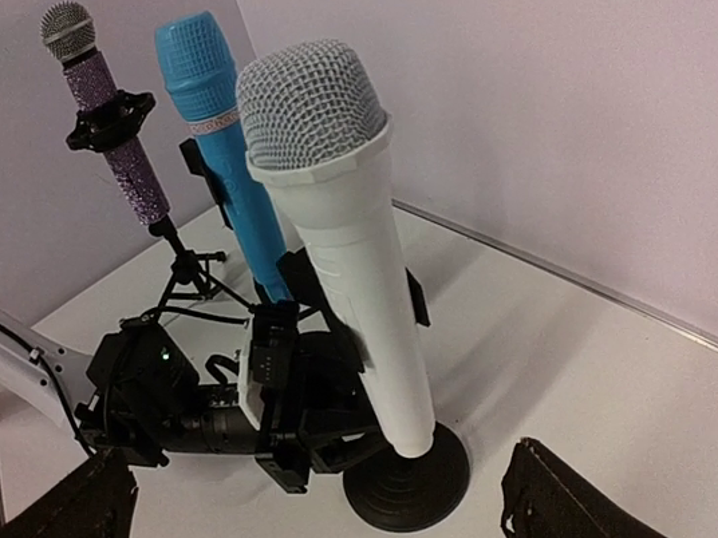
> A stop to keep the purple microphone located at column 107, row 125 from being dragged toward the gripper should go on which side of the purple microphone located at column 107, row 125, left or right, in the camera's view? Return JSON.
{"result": "right"}
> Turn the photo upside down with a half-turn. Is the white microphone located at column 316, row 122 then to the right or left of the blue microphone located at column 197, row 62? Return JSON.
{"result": "left"}
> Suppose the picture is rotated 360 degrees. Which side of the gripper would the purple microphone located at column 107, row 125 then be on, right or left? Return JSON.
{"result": "left"}
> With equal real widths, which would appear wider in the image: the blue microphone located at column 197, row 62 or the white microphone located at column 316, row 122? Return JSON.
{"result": "the white microphone"}
